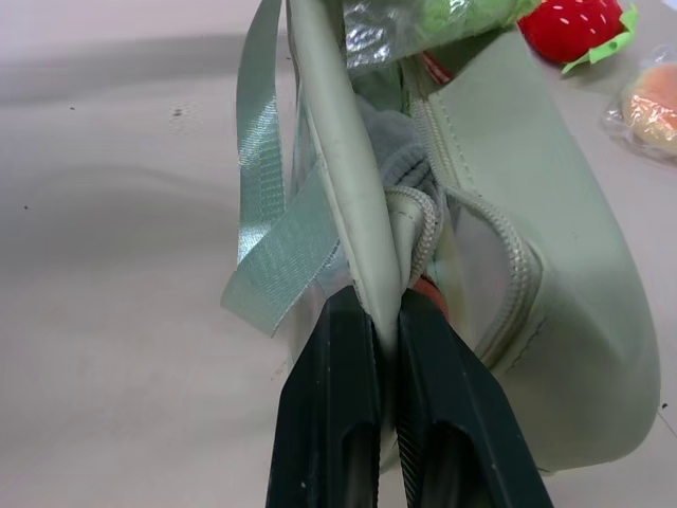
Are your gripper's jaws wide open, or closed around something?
My gripper's jaws are closed around something.
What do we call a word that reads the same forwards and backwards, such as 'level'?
A word that reads the same in both directions is called a palindrome.
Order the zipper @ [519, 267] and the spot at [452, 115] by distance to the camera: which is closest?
It's the zipper @ [519, 267].
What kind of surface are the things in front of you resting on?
They are resting on a plain, pale surface with a few small dark specks.
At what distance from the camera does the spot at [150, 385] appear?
About 21.5 cm from the camera.
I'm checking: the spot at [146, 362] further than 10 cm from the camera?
yep
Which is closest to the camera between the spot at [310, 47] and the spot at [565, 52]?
Looks like the spot at [310, 47].
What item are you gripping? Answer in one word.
Bag
